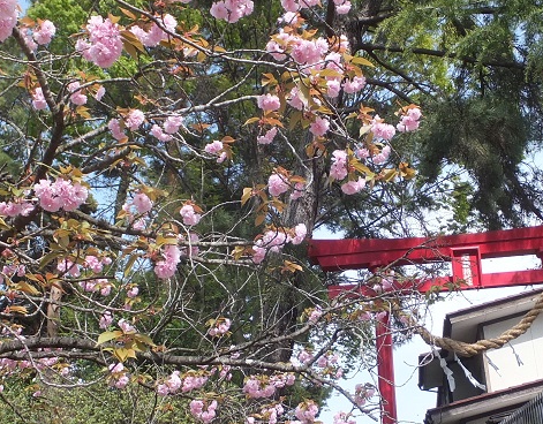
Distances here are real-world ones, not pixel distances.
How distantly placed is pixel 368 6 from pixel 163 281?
735 cm

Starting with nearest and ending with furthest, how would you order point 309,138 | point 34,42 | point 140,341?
point 140,341
point 34,42
point 309,138

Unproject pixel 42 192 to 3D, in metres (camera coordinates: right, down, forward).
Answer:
(-0.95, -0.08, 3.12)

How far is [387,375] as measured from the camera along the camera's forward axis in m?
8.82

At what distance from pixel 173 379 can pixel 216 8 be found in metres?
2.53

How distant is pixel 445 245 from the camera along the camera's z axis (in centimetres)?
873

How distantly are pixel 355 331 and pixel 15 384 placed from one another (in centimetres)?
408

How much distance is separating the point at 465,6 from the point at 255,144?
4421 millimetres

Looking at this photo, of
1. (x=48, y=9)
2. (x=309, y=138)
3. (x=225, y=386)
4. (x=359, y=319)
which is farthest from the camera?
(x=48, y=9)

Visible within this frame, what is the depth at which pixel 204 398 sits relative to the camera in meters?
5.19

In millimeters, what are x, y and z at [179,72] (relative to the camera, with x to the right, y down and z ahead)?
(-491, -743, 4067)

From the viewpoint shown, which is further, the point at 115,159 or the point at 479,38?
the point at 479,38

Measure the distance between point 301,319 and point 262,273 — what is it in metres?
0.83

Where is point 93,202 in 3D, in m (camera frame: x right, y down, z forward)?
(-1.79, -0.10, 7.62)

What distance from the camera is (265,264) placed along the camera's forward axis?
5.41 metres

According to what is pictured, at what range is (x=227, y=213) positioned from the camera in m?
10.9

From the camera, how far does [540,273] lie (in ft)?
29.6

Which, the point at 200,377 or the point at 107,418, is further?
the point at 107,418

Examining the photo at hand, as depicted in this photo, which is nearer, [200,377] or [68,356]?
[68,356]

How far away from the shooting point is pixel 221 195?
1239cm

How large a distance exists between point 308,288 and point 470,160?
2.67m

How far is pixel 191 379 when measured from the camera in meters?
5.28

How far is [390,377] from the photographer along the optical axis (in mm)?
8827
